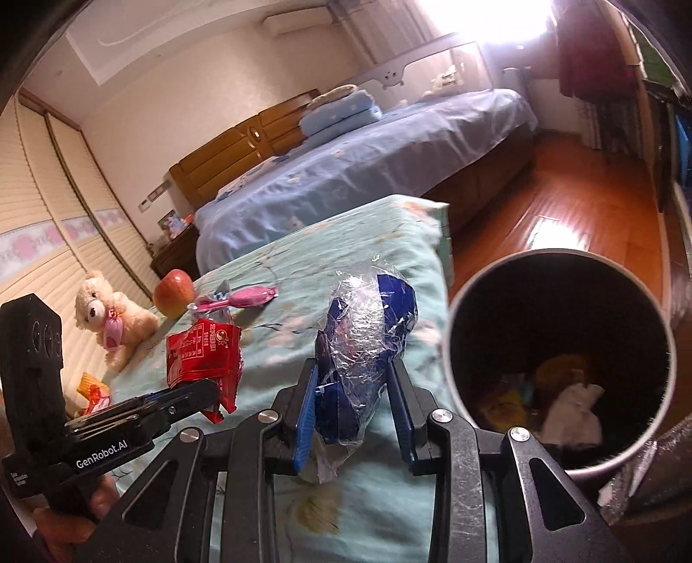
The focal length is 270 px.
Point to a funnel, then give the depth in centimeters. I'd need a view that shows the funnel, and this one doesn't.
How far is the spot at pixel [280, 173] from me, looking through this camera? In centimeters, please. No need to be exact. 126 centimetres.
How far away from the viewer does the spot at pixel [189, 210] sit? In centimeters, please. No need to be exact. 209 centimetres.
